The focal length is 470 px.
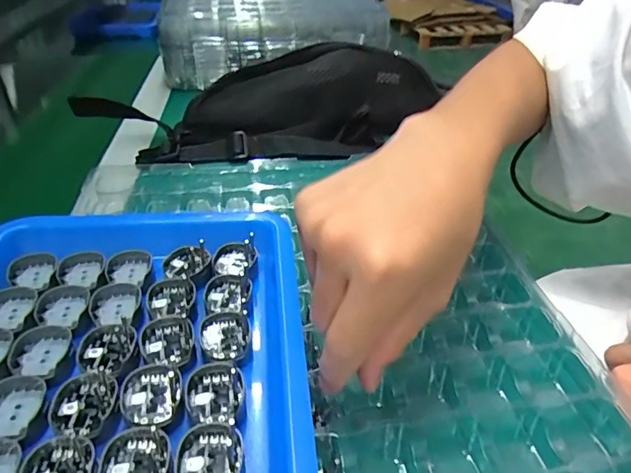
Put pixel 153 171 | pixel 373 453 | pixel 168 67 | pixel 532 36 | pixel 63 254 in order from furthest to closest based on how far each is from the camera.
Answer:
pixel 168 67
pixel 153 171
pixel 532 36
pixel 63 254
pixel 373 453

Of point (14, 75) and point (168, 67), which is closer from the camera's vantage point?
point (168, 67)

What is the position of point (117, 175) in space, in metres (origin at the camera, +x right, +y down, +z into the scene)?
(-0.161, -0.050, 0.380)

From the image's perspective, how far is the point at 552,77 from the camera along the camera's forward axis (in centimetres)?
30.7

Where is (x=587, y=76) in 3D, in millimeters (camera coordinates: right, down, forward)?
(170, -100, 292)

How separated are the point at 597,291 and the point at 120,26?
0.899m

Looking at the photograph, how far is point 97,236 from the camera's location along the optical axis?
280mm

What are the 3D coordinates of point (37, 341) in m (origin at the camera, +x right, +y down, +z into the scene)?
(-0.134, 0.051, 0.224)

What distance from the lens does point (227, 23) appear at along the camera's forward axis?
591 millimetres

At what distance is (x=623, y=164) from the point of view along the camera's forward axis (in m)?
0.293

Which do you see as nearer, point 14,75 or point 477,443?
point 477,443

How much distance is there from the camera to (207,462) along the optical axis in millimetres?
178

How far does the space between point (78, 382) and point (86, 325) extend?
41 mm

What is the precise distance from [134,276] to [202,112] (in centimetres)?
27.1

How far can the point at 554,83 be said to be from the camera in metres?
0.307

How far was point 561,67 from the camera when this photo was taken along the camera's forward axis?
0.305m

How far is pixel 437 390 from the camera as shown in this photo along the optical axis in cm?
24.3

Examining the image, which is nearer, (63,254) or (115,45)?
(63,254)

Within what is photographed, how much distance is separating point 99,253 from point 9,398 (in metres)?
0.097

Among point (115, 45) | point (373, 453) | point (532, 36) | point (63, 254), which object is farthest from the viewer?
point (115, 45)

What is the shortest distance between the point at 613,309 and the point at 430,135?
0.269 meters

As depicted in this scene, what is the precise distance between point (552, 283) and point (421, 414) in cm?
25.4

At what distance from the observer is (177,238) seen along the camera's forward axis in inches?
11.34
